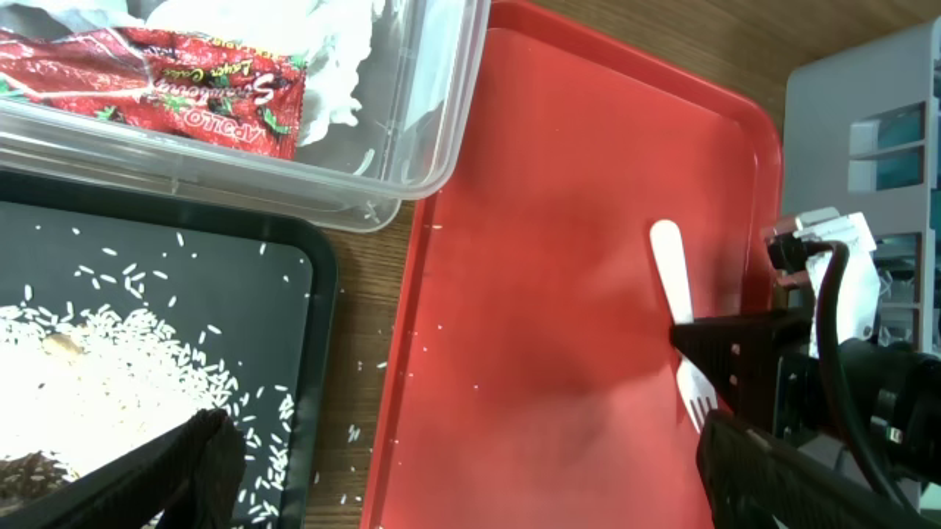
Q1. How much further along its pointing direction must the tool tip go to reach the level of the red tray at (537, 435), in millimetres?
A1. Around 162 mm to go.

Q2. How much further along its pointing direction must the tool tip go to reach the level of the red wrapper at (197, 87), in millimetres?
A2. Around 162 mm to go.

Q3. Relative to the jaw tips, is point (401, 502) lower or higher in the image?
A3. In the image, point (401, 502) appears lower than the jaw tips.

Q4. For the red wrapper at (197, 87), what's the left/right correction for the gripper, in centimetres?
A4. Just about 12.6 cm to the left.

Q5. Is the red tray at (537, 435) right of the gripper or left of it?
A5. I'm going with right.

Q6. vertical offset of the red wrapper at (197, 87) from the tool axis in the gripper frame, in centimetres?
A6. Shift 5.0 cm up.

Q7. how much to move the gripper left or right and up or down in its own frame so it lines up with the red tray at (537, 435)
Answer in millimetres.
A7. Move 44 mm to the right and 166 mm down.

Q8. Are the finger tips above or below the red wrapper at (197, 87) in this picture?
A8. The finger tips appear below the red wrapper at (197, 87) in the picture.

